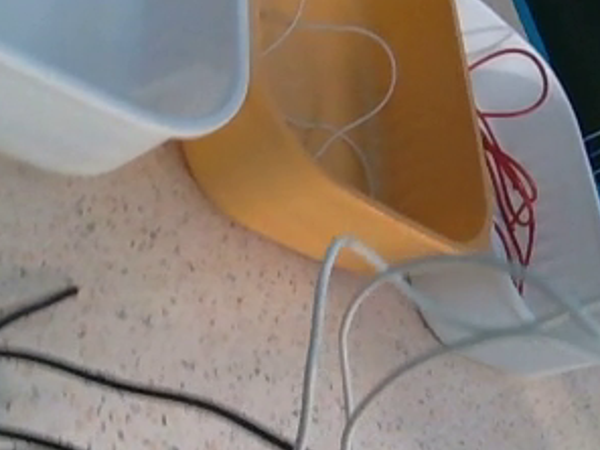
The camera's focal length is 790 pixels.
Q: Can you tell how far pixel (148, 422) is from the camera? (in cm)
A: Approximately 28.2 cm
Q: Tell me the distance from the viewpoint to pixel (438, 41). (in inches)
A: Approximately 18.3 in
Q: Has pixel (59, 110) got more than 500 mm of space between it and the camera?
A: No
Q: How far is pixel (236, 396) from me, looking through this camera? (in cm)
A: Approximately 31.8 cm
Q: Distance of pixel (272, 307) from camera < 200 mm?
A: No
